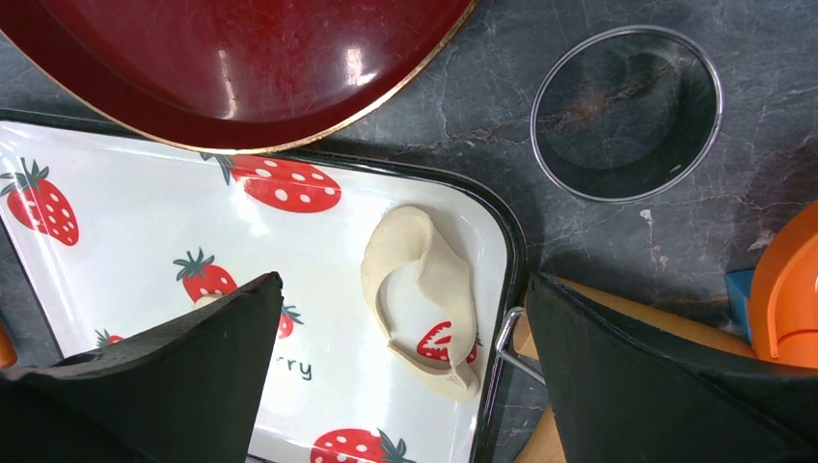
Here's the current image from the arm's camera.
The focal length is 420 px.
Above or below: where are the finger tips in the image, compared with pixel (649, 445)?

Above.

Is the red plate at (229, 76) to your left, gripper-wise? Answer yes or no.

Yes.

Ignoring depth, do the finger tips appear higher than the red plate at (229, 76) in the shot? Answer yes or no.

No.

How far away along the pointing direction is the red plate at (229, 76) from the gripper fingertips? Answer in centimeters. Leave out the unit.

11.3

